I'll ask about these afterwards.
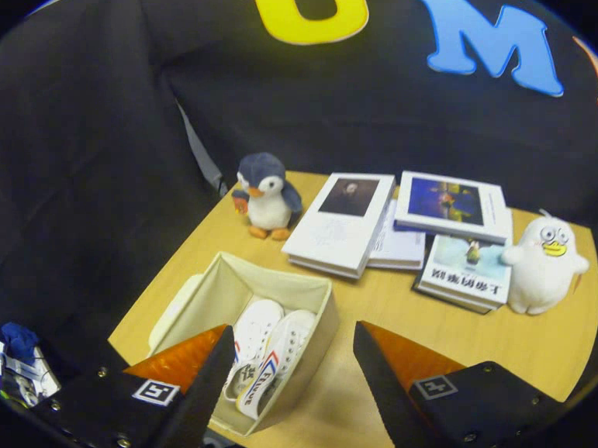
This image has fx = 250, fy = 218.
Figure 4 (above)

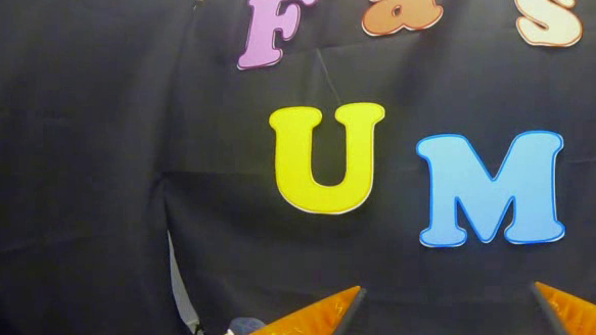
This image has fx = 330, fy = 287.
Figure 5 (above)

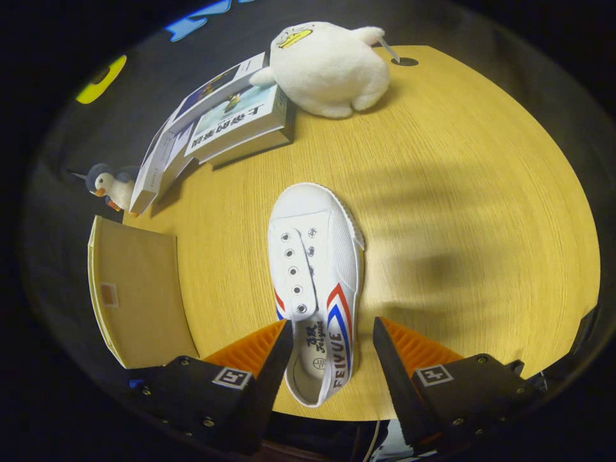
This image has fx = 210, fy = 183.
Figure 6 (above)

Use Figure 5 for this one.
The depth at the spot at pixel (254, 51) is 1165 mm.
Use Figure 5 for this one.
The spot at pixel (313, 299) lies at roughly 953 mm from the camera.
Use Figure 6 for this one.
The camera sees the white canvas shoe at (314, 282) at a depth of 169 mm.
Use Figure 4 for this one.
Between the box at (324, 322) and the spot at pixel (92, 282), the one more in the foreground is the box at (324, 322).
